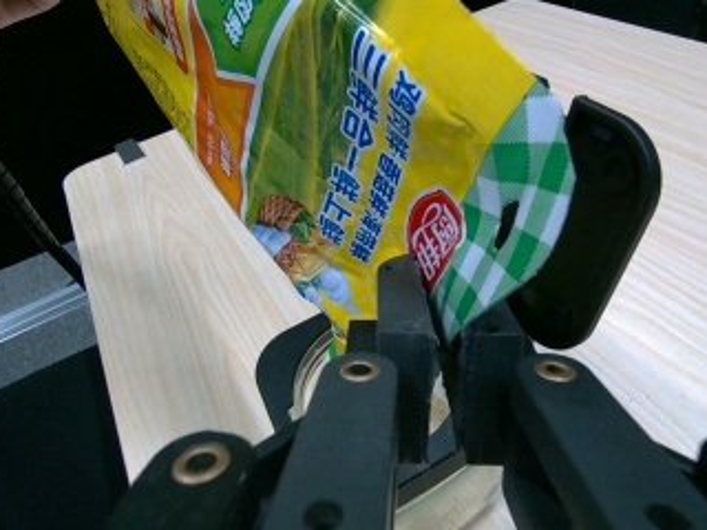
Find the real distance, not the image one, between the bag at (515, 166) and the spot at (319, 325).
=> about 12.2 cm
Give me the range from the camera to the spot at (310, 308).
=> about 30.1 cm
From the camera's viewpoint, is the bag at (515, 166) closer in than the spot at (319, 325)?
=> yes
